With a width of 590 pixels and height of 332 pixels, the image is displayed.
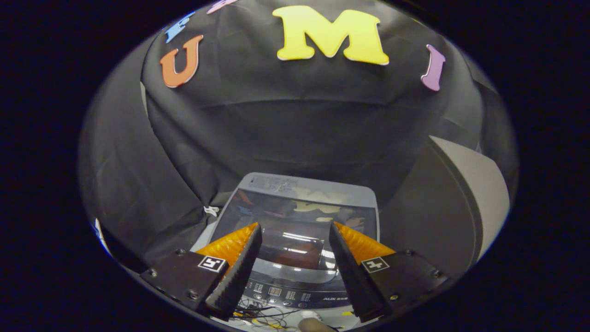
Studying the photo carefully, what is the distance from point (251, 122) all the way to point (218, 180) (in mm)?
577

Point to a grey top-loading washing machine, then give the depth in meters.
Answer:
(299,184), 0.354 meters

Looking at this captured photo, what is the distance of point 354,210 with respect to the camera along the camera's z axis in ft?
1.016

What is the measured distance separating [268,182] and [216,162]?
1.847 feet

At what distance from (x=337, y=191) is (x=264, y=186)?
0.177 meters

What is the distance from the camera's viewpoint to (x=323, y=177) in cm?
77.8

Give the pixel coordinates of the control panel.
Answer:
(295, 293)

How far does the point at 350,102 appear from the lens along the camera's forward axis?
1.512 feet

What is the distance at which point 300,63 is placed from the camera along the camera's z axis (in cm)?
36.7

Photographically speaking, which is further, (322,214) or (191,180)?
(191,180)

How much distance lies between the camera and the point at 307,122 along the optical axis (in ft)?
1.781

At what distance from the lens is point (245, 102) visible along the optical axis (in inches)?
19.24

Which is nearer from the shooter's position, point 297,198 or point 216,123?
point 297,198

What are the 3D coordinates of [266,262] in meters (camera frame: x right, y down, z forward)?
(-0.074, 0.242, 0.258)

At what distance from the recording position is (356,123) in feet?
1.717

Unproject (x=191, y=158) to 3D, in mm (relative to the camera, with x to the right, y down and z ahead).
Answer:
(-641, -62, 707)

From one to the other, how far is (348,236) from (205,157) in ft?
2.811

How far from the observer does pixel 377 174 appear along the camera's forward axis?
2.386 ft
